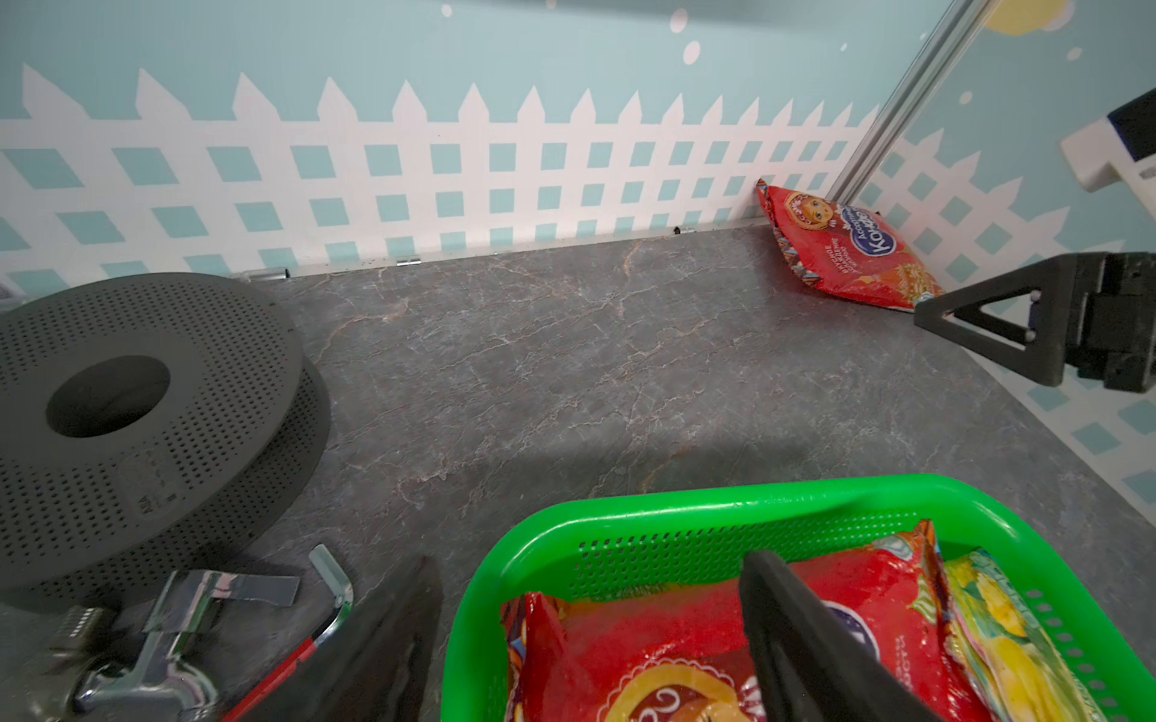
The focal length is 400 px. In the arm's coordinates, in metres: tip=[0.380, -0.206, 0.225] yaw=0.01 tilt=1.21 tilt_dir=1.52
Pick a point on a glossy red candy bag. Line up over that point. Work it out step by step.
Glossy red candy bag: pixel (644, 657)
Spot straight below the gripper: (544, 645)
Error right in the image ≈ 0.039 m
Error up in the image ≈ -0.004 m
Image right, in the arm's axes = (cos(yaw), sin(yaw)) = (cos(0.01), sin(0.01)) = (1.000, 0.010)
Image up, in the arm's axes = (-sin(yaw), cos(yaw)) = (-0.010, 1.000)
Move = error right · image right + error up · image up = 0.039 · (1.000, 0.010) + (-0.004) · (-0.010, 1.000) = (0.039, -0.004) m
Target = tip + move = (0.380, -0.206) + (0.039, -0.004) = (0.419, -0.210) m
Distance to move = √(0.039² + (-0.004)²) = 0.039 m
Already lined up (within 0.02 m)? 0.039 ≥ 0.02, so no
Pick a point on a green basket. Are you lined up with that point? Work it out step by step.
Green basket: pixel (596, 547)
Spot straight below the gripper: (544, 645)
Error right in the image ≈ 0.029 m
Error up in the image ≈ 0.049 m
Image right, in the arm's axes = (cos(yaw), sin(yaw)) = (cos(0.01), sin(0.01)) = (1.000, 0.010)
Image up, in the arm's axes = (-sin(yaw), cos(yaw)) = (-0.010, 1.000)
Move = error right · image right + error up · image up = 0.029 · (1.000, 0.010) + 0.049 · (-0.010, 1.000) = (0.029, 0.049) m
Target = tip + move = (0.380, -0.206) + (0.029, 0.049) = (0.409, -0.157) m
Distance to move = √(0.029² + 0.049²) = 0.057 m
Lined up (within 0.02 m)? 0.057 ≥ 0.02, so no
